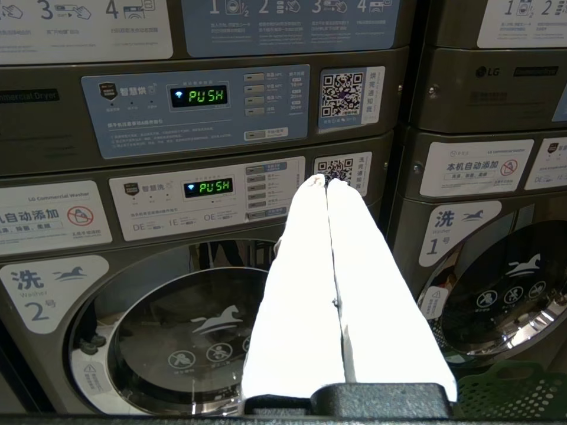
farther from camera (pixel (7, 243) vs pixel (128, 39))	pixel (7, 243)
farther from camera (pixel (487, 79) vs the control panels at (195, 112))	pixel (487, 79)
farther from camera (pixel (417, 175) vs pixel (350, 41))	pixel (417, 175)
